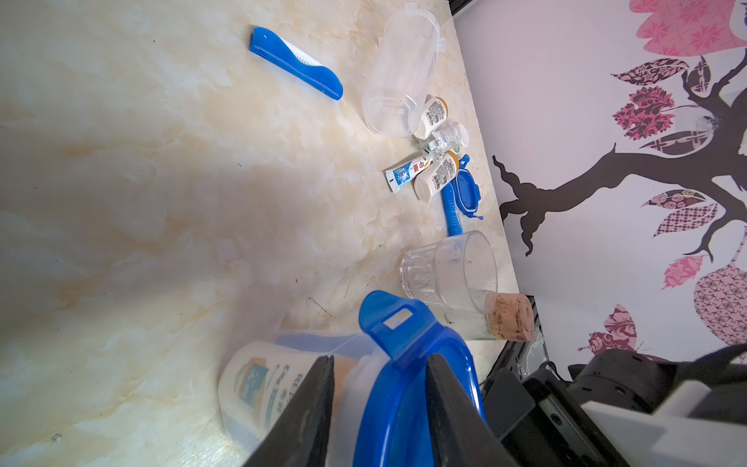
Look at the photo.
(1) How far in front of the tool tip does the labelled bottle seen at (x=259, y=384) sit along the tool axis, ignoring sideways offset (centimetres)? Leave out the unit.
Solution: 2.7
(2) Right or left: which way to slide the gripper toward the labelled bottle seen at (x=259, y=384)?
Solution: left
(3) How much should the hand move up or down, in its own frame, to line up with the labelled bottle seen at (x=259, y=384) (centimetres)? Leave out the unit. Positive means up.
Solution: -4.8
